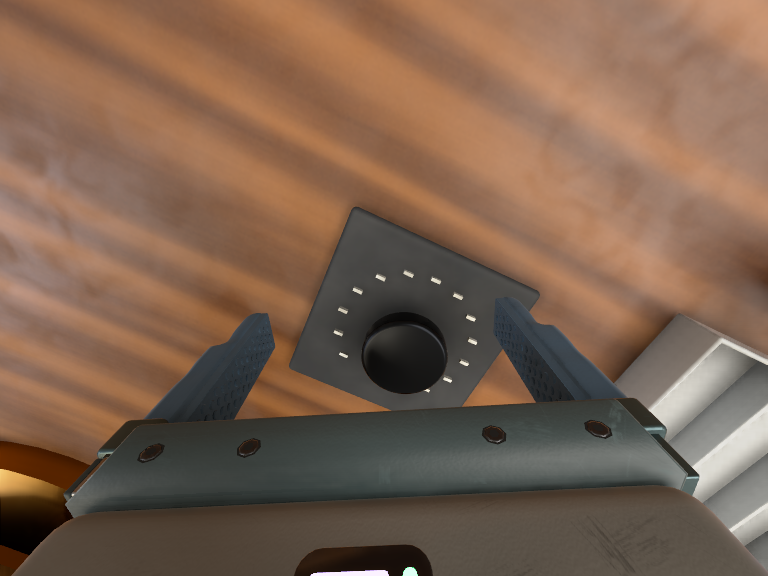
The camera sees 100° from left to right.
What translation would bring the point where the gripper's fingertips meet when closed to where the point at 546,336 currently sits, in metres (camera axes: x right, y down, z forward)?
(0.061, 0.000, -0.042)

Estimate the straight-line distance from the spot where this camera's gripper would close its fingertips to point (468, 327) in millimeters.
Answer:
78

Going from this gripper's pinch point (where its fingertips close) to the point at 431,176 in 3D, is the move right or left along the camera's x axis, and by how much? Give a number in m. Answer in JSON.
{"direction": "right", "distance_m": 0.028}

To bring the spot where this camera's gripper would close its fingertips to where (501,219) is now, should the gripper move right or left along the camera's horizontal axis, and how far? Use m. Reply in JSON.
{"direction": "right", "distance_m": 0.071}

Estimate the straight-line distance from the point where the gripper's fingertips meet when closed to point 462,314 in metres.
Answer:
0.07

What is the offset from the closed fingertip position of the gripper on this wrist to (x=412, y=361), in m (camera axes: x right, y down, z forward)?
(0.018, 0.026, 0.030)

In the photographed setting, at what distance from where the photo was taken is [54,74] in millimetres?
183

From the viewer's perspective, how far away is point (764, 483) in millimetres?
234

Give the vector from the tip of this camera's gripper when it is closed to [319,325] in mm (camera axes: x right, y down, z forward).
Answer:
(-43, 8, 60)

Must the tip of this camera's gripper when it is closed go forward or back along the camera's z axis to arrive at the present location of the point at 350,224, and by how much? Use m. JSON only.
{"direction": "forward", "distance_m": 0.032}

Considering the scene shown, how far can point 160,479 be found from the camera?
0.203ft

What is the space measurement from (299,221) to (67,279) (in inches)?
7.02

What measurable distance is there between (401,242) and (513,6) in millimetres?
126

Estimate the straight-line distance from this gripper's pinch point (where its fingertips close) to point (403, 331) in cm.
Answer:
2.7

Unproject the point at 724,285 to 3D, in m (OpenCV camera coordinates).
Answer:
(0.209, -0.002, 0.199)

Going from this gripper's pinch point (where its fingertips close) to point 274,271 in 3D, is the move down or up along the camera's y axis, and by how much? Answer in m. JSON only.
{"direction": "up", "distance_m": 0.029}

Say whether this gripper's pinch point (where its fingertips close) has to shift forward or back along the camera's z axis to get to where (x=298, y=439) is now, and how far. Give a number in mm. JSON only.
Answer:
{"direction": "back", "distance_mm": 94}

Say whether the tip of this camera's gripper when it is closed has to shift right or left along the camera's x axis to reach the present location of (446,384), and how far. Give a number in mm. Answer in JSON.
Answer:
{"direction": "right", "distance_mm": 46}

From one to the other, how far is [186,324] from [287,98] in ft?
0.56

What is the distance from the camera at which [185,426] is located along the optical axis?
0.244 ft
